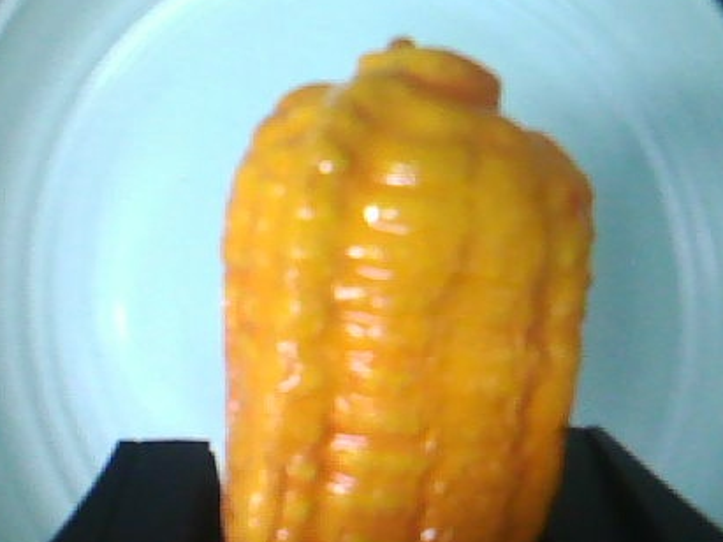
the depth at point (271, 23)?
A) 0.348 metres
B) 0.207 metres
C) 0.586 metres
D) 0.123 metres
B
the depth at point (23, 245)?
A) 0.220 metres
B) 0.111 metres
A
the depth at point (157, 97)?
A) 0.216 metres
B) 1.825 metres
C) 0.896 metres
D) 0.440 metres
A
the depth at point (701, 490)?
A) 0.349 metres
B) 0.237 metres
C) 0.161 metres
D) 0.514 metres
C
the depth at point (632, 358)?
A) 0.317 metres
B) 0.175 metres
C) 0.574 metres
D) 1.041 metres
B
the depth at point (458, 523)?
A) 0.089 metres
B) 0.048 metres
A
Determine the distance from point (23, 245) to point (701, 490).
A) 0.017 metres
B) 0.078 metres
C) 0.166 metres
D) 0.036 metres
C
